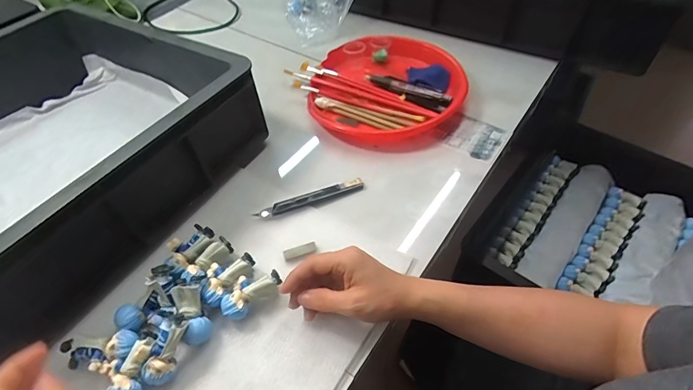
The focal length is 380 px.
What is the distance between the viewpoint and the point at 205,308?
1.244 feet

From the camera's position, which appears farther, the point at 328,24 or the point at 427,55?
the point at 328,24

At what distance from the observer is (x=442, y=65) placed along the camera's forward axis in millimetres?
621

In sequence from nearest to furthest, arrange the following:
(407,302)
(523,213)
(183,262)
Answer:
(407,302) → (183,262) → (523,213)

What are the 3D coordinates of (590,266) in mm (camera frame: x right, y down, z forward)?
(415, 121, 639)

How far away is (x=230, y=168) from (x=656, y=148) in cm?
230.3

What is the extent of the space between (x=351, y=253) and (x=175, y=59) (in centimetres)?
38.3

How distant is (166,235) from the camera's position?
439mm

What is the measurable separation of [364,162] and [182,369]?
324 mm

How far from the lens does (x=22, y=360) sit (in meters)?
0.260

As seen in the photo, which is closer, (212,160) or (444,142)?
(212,160)

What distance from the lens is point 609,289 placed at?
60.8 cm

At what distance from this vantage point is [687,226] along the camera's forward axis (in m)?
0.679

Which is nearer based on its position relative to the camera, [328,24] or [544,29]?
[544,29]

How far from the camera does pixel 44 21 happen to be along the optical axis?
593 mm

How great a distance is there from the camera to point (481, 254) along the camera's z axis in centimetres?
64.9

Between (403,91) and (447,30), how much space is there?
8.42 inches

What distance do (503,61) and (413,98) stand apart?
0.783ft

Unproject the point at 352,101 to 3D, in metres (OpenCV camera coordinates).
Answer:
(0.009, -0.148, 0.591)

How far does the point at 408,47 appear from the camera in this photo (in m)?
0.654

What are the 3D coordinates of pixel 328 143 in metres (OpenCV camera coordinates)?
(-0.026, -0.075, 0.553)

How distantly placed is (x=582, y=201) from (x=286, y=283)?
0.647 metres

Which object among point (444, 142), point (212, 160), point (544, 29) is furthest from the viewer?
point (544, 29)
